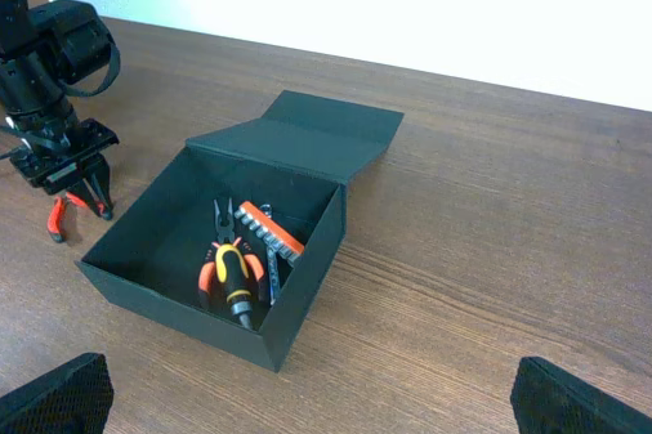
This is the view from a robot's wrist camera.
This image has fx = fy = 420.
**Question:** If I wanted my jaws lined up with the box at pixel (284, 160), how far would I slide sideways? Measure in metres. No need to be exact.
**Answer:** left 0.03 m

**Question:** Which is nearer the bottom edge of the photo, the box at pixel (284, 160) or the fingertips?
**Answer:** the fingertips

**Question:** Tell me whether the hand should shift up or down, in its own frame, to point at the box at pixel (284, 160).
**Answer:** down

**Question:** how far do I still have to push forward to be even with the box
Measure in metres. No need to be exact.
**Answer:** 0.37 m

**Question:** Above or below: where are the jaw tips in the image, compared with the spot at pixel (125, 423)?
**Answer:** above

